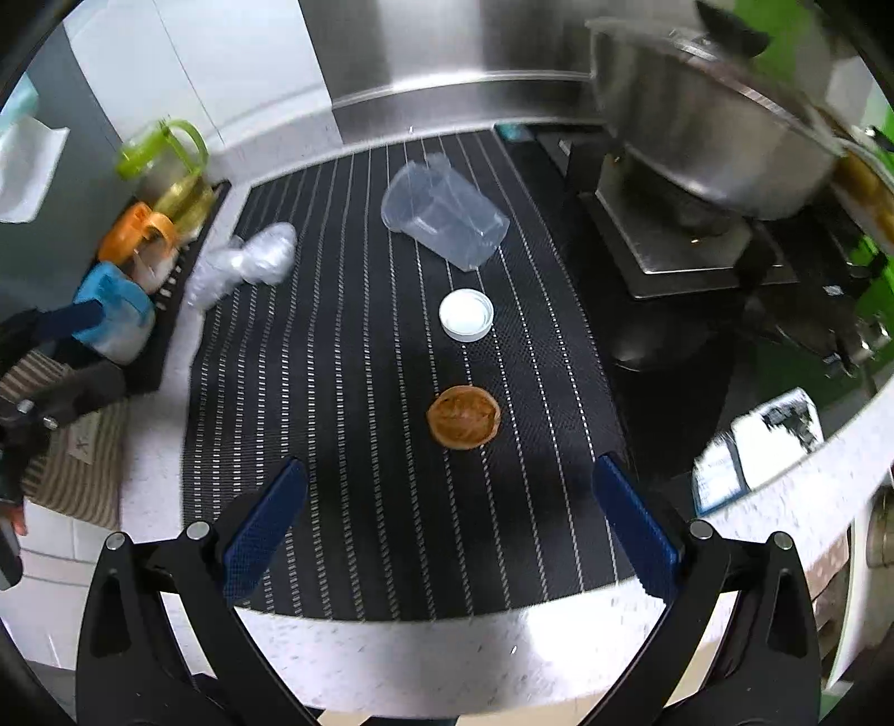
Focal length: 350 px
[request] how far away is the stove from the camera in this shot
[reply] 8.6 in
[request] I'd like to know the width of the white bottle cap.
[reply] 1.3 in
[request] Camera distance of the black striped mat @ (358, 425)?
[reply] 7.8 in
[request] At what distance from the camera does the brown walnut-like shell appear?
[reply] 7.1 in
